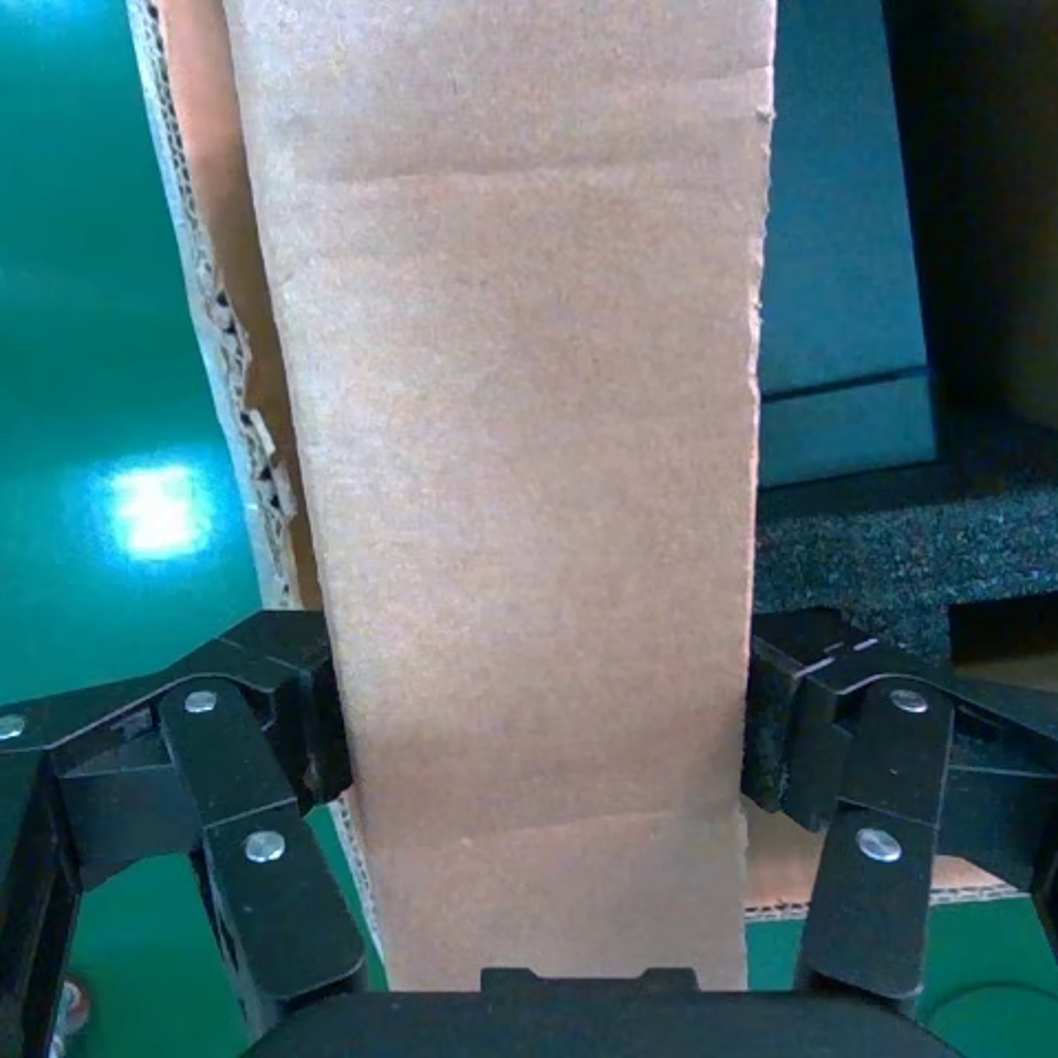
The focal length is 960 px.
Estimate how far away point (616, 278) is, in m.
0.11
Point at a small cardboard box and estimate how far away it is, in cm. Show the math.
Position in the image: (527, 486)
Edges: (307, 494), (750, 494)
Size in the image = 750 - 307 = 443 px
Actual size ~ 5.4 cm
Distance = focal length * actual size / size in the image = 960 * 5.4 / 443 = 11.7 cm
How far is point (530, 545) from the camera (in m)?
0.12
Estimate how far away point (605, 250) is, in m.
0.11
